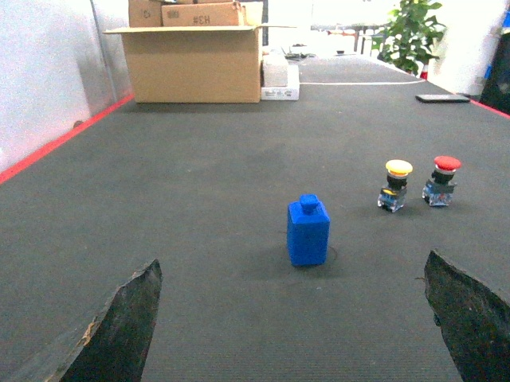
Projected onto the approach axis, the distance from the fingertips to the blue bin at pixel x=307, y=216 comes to 25.2 cm.
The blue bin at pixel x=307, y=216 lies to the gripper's right.
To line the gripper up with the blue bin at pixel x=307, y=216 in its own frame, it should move 4.7 cm to the right and 14.9 cm down.
